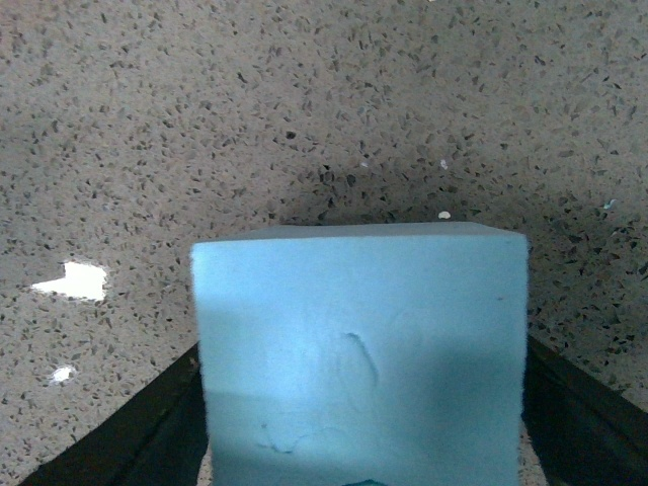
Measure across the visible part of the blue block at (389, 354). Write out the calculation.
Actual size: about 5.6 cm
Edges: (200, 354), (524, 354)
Apparent size = 524 - 200 = 324 px
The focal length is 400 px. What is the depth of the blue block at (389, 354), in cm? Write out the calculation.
Depth = focal length * actual size / apparent size = 400 * 5.6 / 324 = 6.9 cm
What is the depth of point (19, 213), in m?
0.145
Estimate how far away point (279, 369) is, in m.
0.071
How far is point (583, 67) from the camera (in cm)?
10.8
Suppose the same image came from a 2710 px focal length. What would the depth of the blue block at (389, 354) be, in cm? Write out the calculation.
Depth = focal length * actual size / apparent size = 2710 * 5.6 / 324 = 46.8 cm
